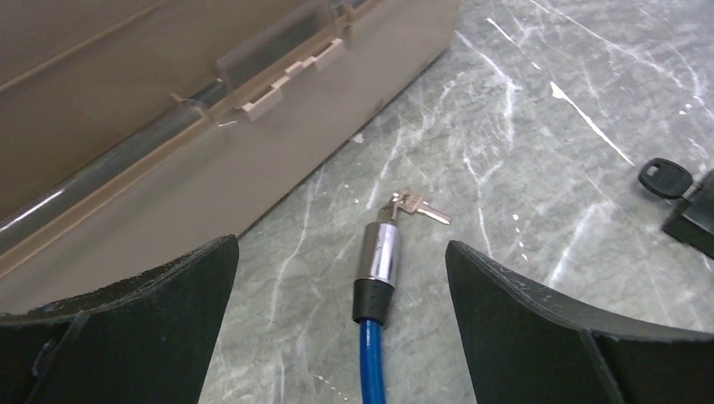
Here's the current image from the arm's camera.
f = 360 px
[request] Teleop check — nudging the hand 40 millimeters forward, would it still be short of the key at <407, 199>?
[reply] yep
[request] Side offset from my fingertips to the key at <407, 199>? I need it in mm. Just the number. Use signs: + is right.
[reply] 42
